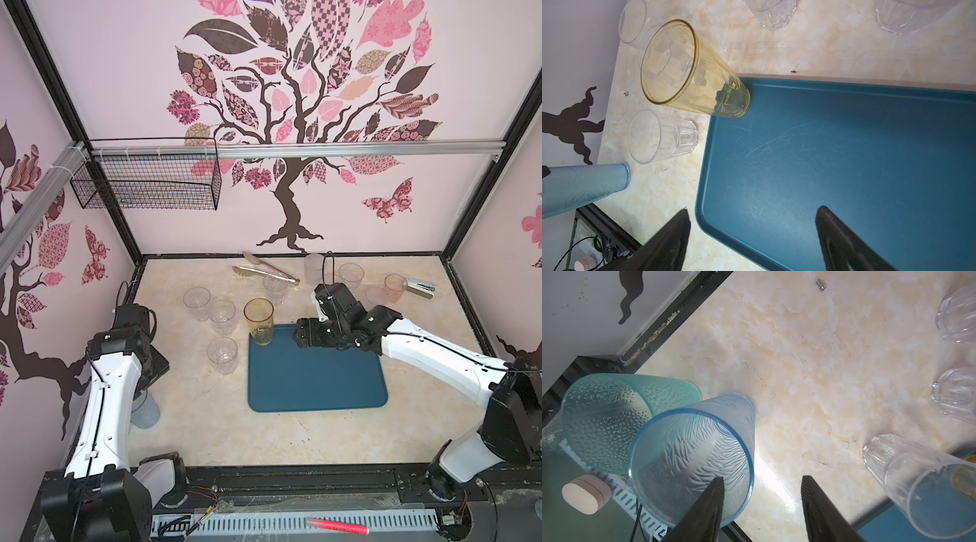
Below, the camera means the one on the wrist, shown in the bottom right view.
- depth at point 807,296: 20.5 cm
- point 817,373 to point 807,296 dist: 9.9 cm
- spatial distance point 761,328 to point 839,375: 12.7 cm
